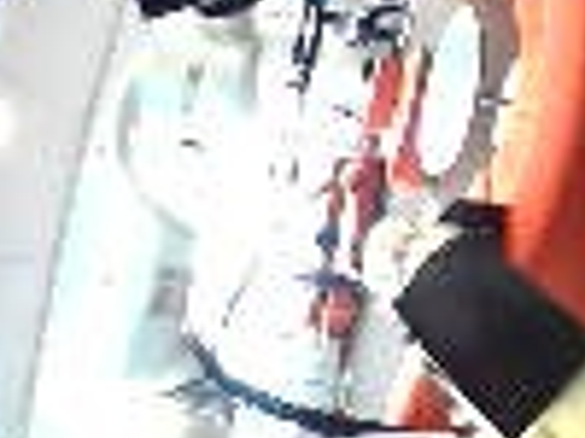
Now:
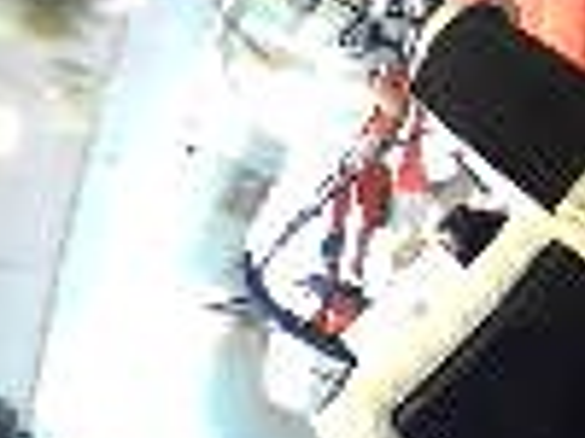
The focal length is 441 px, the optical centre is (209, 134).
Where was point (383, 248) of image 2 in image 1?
[381, 242]
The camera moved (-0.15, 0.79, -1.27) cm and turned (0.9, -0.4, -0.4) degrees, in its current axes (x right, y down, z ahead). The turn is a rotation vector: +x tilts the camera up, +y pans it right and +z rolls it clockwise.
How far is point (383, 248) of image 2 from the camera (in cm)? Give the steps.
In image 1: (381, 242)
Lens distortion: too large to triangulate
Depth ≈ 131.0 cm
